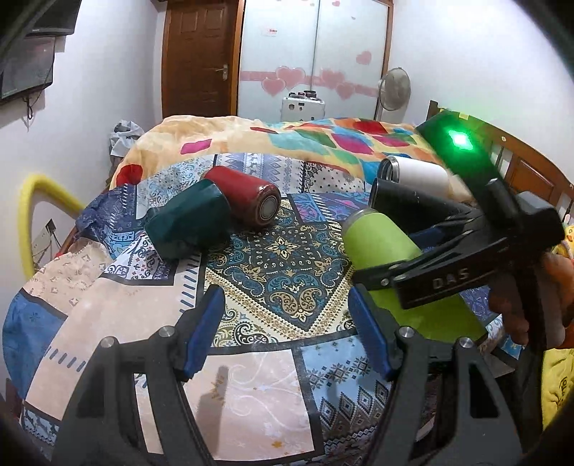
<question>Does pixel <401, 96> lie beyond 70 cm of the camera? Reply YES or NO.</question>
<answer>YES</answer>
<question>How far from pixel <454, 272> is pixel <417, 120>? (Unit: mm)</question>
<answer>Just about 2058 mm.</answer>
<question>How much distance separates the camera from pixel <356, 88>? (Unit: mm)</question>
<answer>I'd estimate 1843 mm.</answer>
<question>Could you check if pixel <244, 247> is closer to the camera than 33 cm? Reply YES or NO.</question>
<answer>YES</answer>
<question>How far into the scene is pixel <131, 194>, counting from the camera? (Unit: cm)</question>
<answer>Maybe 49.4 cm.</answer>
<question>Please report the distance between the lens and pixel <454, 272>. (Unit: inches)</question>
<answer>Pixel <454, 272> sits about 3.7 in away.</answer>
